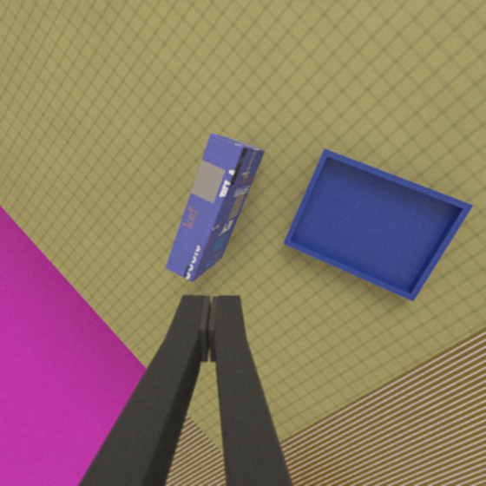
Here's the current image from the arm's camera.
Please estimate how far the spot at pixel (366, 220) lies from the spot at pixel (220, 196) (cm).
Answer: 10.5 centimeters
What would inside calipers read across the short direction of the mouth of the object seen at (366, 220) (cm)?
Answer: 6.3 centimeters
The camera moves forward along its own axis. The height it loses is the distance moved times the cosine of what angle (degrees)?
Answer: 21 degrees
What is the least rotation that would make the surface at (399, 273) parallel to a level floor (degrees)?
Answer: 0 degrees
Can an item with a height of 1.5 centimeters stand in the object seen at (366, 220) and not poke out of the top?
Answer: No
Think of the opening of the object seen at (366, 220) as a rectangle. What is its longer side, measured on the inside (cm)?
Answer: 8.8 centimeters
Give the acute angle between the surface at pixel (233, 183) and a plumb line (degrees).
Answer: 1 degree
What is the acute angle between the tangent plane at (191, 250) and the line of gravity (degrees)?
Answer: 90 degrees
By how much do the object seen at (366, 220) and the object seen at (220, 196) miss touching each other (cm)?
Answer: 3.9 centimeters
